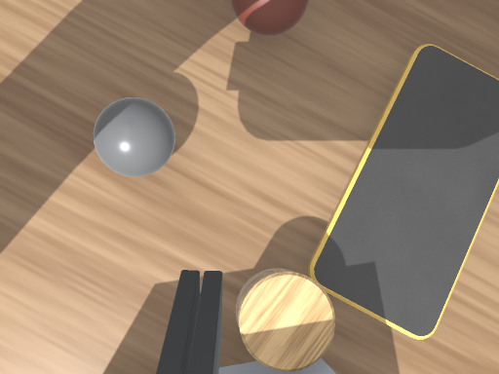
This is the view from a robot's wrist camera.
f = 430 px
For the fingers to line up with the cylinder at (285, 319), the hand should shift 2.9 centimetres right.
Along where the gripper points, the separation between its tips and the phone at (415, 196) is 12.0 centimetres.
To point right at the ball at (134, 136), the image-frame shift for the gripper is up.
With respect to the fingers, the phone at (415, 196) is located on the right.
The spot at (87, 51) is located 18.2 centimetres from the end effector's fingertips.
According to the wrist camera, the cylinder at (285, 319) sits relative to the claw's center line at 5.8 centimetres down.
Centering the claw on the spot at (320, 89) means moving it 5.4 centimetres right and 2.7 centimetres up.
